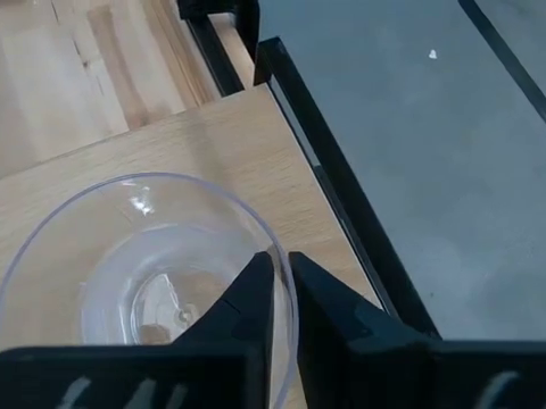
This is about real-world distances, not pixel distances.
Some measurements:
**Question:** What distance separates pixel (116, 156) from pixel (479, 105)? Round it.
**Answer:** Best guess: 1.4 metres.

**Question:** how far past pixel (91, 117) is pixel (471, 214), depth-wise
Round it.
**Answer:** Close to 0.9 metres.

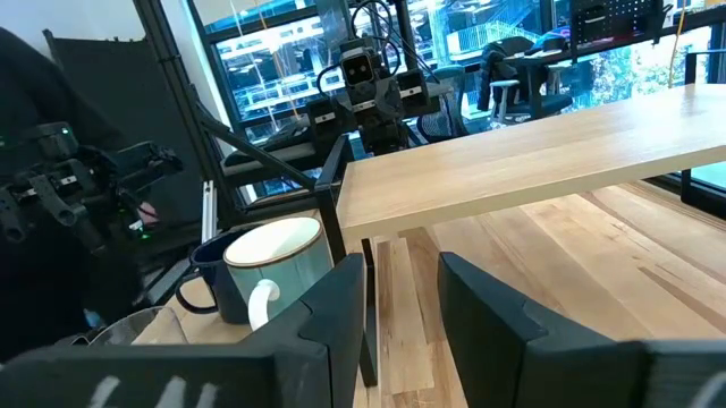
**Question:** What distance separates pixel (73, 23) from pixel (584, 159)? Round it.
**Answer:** Best guess: 4.0 metres.

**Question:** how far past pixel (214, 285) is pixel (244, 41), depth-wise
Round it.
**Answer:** Close to 3.1 metres.

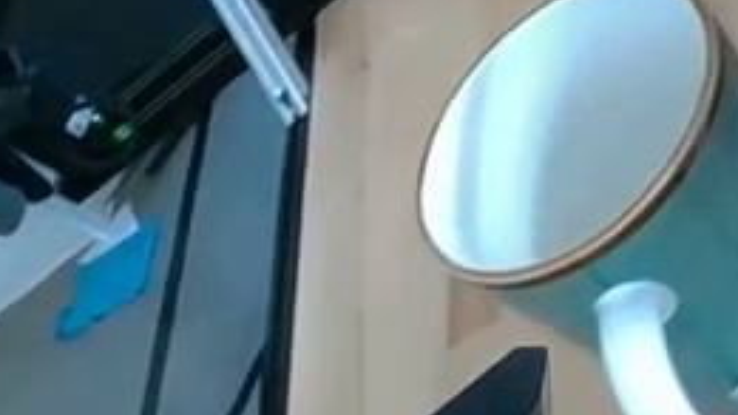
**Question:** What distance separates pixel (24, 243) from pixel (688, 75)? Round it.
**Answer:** Best guess: 3.4 metres.

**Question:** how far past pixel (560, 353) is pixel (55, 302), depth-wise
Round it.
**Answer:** Close to 2.9 metres.

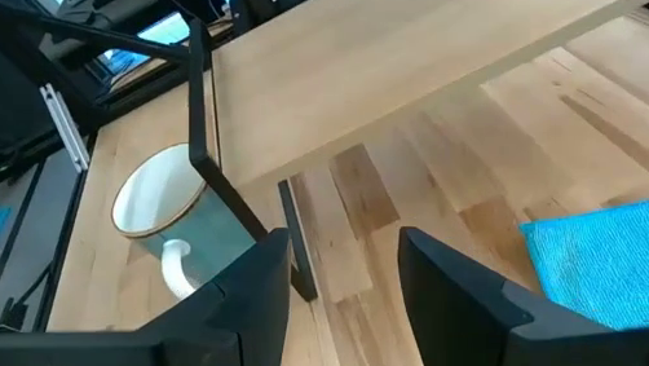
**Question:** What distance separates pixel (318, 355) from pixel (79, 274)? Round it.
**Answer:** Best guess: 0.3 metres.

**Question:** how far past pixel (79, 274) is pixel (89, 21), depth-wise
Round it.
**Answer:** Close to 0.5 metres.

